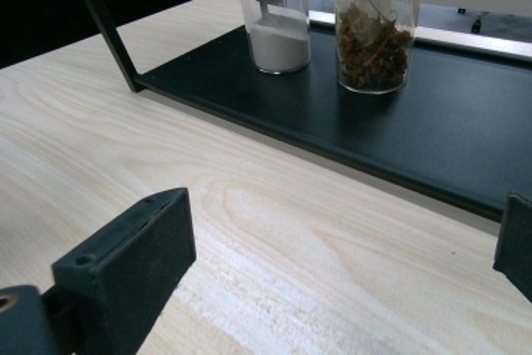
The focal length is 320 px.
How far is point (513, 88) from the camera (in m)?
0.270
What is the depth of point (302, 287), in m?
0.160
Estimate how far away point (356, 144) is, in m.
0.228
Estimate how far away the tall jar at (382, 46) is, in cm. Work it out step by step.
Real size ≈ 5.9 cm
Endpoints: (337, 46), (411, 46)
Size in the image = 411 - 337 = 74 px
Depth = focal length × real size / size in the image = 320 × 5.9 / 74 = 25.5 cm
